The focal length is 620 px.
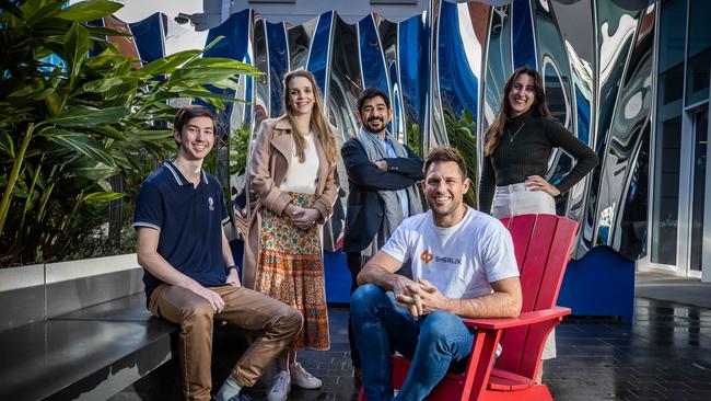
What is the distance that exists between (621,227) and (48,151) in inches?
191

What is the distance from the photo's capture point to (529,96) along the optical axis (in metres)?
3.38

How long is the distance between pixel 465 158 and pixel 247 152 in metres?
2.12

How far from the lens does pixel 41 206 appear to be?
3068 mm

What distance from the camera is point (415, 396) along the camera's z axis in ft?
7.07

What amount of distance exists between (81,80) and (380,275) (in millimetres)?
1577

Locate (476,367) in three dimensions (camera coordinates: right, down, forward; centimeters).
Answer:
(41, 56, 210)

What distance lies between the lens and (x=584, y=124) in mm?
5715

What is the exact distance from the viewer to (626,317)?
20.1 feet

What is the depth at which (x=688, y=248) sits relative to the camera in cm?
963

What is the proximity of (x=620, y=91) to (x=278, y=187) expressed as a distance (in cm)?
375

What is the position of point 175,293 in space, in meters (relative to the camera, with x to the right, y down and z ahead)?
(-0.77, 0.40, 2.66)

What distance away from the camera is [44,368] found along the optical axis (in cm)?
190

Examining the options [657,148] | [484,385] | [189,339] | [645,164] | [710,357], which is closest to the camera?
[484,385]

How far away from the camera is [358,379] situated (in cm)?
358

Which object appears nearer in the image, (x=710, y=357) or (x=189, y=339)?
(x=189, y=339)

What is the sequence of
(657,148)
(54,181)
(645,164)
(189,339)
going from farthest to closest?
(657,148) → (645,164) → (54,181) → (189,339)

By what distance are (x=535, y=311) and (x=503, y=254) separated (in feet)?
0.78

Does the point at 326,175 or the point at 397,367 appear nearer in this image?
the point at 397,367

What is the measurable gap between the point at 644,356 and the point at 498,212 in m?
1.89

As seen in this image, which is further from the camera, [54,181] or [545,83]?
[545,83]

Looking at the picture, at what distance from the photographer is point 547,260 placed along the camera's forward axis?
2.57 meters

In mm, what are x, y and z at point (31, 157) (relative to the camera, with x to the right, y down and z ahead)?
(-1525, -203, 2920)
